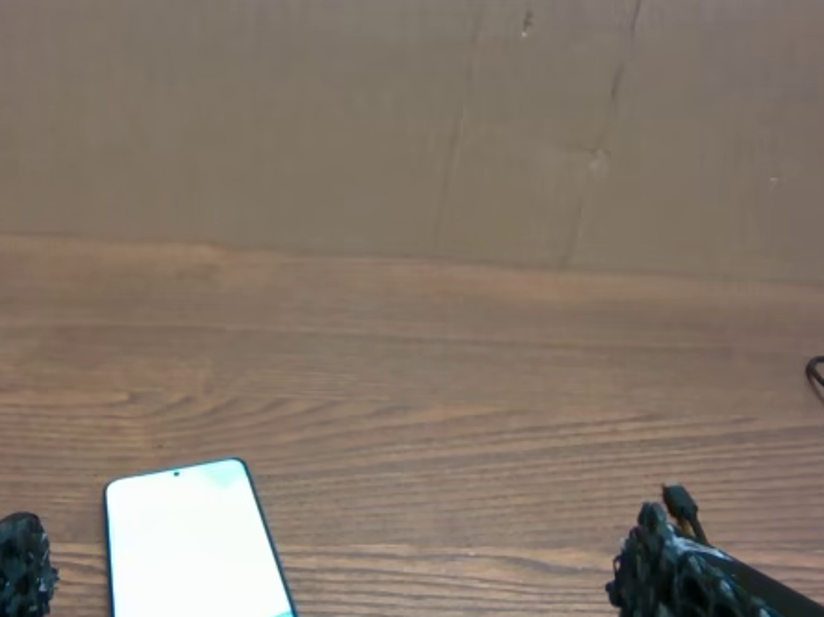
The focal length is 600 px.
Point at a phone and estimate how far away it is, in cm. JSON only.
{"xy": [199, 584], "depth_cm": 26.6}
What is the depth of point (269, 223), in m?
0.61
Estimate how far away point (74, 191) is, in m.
0.58
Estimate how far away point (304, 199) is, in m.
0.60
